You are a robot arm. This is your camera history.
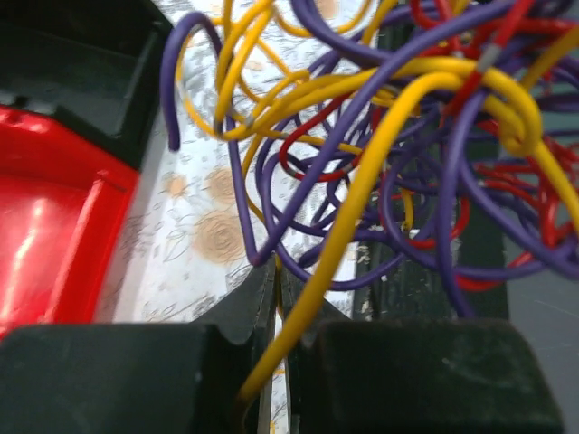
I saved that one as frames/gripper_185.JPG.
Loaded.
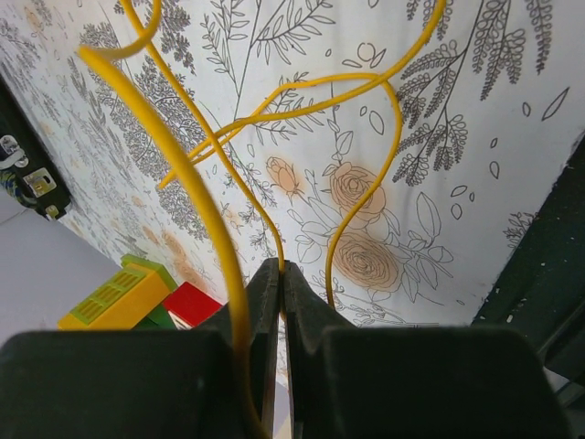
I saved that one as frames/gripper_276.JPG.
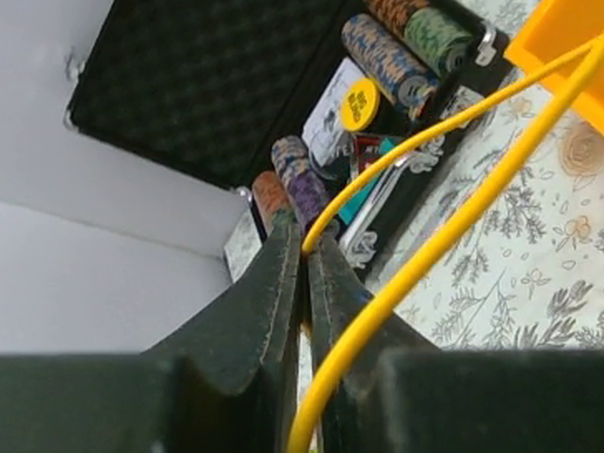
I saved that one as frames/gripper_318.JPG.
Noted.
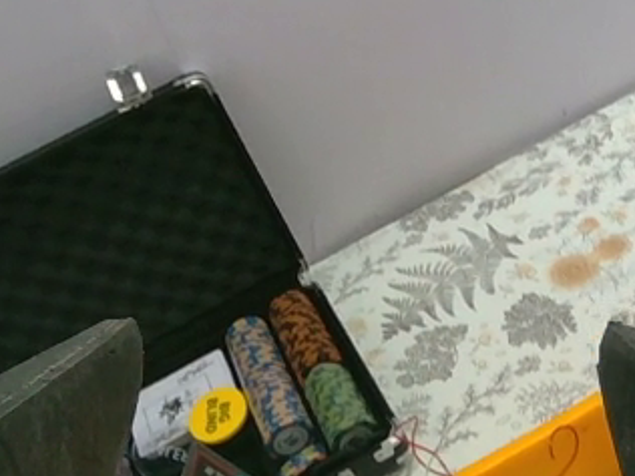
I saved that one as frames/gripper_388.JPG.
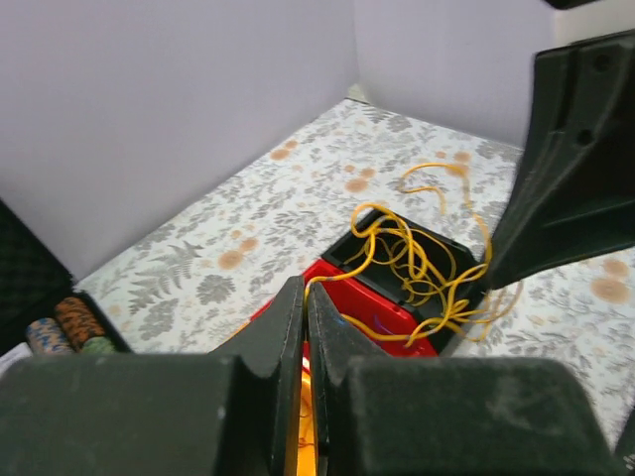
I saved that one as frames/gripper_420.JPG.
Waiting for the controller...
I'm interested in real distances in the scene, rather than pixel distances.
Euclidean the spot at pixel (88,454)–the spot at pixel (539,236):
212 mm.
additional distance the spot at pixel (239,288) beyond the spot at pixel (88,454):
558 mm.
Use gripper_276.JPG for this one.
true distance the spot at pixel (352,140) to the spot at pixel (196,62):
82 mm.
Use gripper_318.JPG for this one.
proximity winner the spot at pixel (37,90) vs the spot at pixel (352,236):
The spot at pixel (352,236).
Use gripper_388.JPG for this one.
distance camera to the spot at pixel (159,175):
651 mm.
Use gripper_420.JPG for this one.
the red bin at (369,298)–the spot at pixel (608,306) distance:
302 mm.
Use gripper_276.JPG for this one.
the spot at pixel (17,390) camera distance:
30 mm.
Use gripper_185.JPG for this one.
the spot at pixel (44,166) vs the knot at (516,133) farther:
The spot at pixel (44,166).
